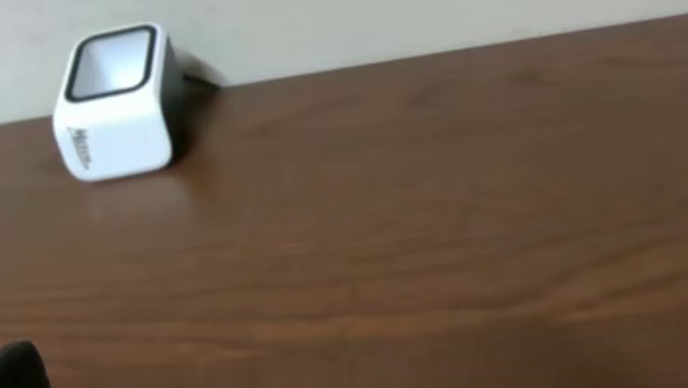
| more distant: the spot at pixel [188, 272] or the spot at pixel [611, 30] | The spot at pixel [611, 30]. |
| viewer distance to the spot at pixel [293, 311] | 35.5 centimeters. |
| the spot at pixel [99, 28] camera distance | 60.5 centimeters. |
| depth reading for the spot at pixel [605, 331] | 30.2 centimeters. |
